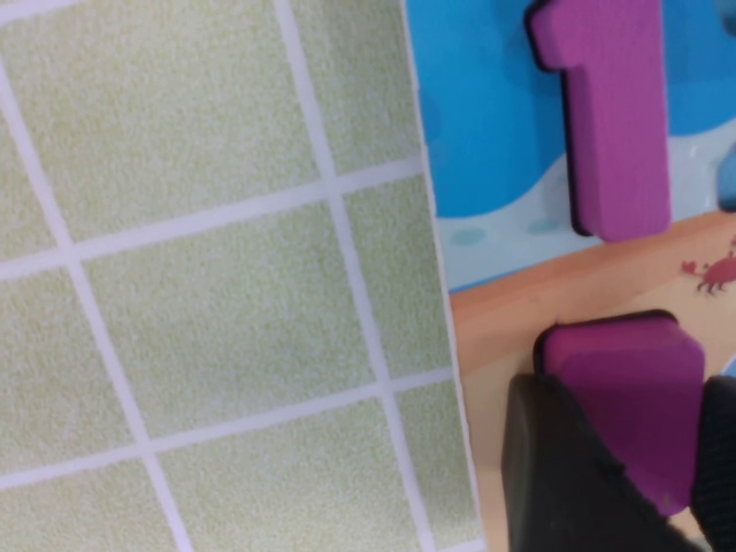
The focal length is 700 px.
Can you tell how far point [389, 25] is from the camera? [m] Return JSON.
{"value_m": 0.117}
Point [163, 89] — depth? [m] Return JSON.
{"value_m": 0.120}
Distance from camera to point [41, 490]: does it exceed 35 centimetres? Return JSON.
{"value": false}
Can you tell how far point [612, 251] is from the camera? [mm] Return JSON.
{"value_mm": 114}
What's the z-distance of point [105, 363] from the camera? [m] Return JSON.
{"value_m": 0.134}
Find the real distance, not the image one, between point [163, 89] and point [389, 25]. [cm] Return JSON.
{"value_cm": 4.0}
